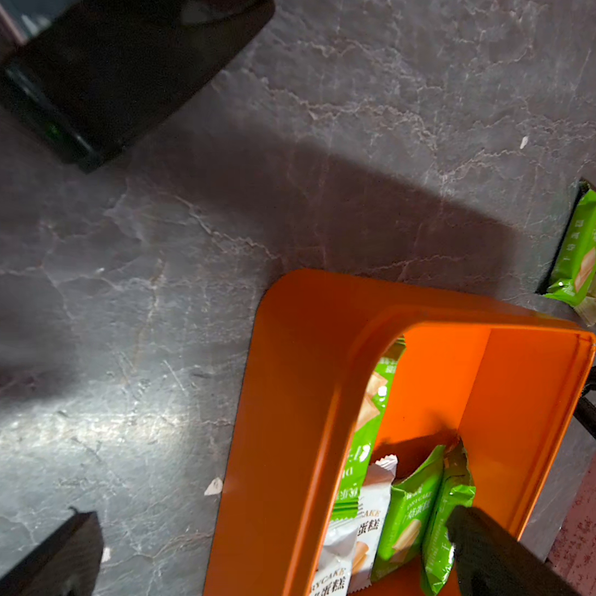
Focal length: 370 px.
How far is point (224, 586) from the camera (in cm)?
16.2
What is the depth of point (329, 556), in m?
0.173
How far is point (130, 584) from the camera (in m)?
0.156
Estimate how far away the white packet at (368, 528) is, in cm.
21.9
